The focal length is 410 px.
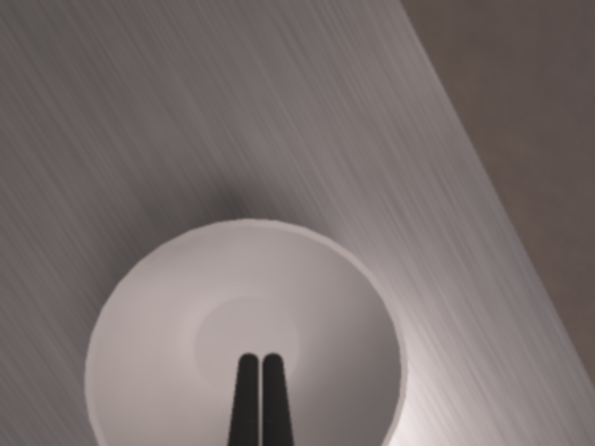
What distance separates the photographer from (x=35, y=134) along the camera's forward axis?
19.4 centimetres

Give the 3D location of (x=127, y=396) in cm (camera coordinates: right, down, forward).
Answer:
(-7.9, 8.0, 17.8)

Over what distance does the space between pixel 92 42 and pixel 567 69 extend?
0.61 m

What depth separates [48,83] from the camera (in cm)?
19.4

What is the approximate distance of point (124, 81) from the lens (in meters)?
0.20

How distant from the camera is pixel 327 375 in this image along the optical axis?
8.33 inches

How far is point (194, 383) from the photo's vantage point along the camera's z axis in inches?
8.08

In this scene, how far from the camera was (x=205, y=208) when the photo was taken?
20.9 centimetres

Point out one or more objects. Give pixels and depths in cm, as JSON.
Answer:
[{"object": "bowl", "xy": [195, 348], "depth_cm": 20.5}]

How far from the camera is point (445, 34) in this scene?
0.76 metres

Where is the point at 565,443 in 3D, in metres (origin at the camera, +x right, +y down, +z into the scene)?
(0.157, 0.131, 0.248)

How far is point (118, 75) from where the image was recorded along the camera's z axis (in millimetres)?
200
